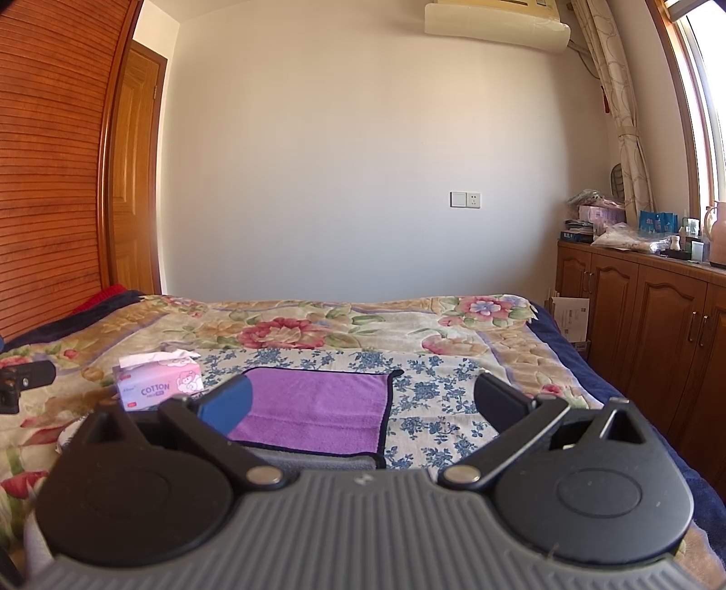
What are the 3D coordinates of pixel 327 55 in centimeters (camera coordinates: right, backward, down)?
(-21.9, -158.6, -140.9)

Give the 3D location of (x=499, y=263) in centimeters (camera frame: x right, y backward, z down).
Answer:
(75.7, -178.6, -18.7)

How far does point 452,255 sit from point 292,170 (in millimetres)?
1006

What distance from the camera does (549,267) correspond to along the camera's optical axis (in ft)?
5.76

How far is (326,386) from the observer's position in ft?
1.84

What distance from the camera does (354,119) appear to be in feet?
5.49

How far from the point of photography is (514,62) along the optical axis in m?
1.49

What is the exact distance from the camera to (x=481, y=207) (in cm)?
172.9

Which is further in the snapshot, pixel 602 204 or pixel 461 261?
pixel 461 261

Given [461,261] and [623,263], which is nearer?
[623,263]

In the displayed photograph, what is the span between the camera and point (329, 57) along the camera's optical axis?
5.212 feet

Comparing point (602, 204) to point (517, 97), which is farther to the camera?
point (517, 97)

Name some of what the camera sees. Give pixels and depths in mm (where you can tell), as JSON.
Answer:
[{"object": "air conditioner", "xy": [497, 21]}, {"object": "bed", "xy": [317, 326], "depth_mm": 972}, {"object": "white wall", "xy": [363, 159], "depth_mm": 1725}, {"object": "blue-flowered cloth", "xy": [432, 394], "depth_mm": 539}]

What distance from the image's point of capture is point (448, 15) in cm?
128.1

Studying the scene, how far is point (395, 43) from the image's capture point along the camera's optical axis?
153.7 cm

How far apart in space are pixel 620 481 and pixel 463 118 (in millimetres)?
1949

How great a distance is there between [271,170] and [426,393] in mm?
1640

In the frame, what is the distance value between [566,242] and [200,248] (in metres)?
2.17
